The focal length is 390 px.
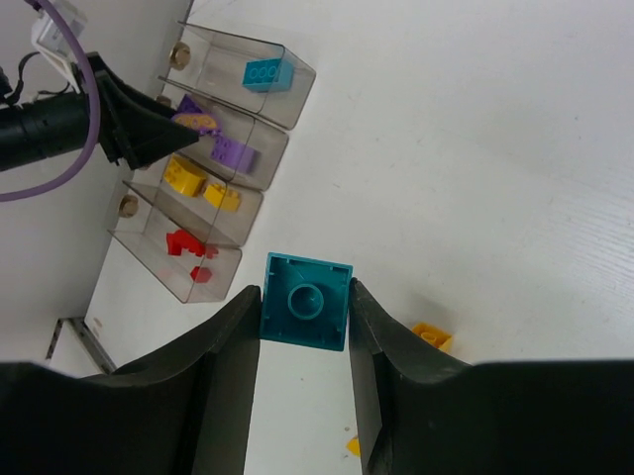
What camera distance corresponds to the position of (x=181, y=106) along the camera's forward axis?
55.9 cm

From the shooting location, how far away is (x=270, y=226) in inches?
18.81

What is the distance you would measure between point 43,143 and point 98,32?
34.6 cm

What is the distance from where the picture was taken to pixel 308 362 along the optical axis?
42.7 cm

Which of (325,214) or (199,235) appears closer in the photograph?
(325,214)

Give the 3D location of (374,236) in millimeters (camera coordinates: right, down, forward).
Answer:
(56, -4, 395)

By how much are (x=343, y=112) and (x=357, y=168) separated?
0.069 metres

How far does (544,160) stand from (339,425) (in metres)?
0.312

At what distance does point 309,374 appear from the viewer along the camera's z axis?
42.5cm

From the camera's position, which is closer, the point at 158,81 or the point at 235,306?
the point at 235,306

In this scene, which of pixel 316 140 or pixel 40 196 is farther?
pixel 40 196

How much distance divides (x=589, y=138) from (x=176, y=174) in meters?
0.463

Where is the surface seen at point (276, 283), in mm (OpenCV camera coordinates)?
(-16, 16, 145)

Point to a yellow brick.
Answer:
(433, 336)

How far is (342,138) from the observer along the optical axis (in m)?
0.429

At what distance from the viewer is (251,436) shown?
0.464 m

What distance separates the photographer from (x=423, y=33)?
15.20 inches

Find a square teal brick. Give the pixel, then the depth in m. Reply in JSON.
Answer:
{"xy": [305, 301], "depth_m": 0.144}

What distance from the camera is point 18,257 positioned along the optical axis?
2.195 feet
